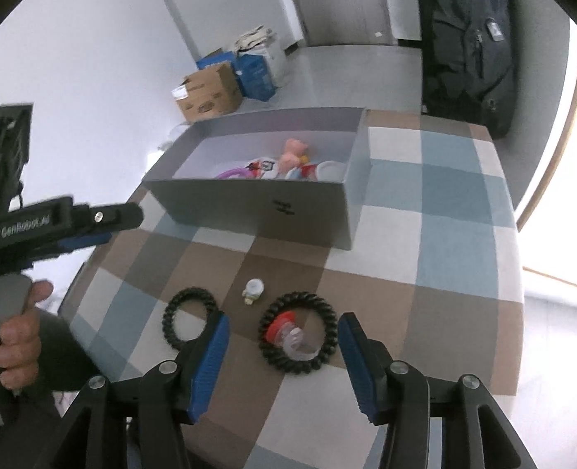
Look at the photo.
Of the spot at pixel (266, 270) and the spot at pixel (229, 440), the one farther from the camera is the spot at pixel (266, 270).
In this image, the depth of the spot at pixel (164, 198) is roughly twenty-one centimetres.
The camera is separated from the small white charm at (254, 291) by seventeen centimetres.
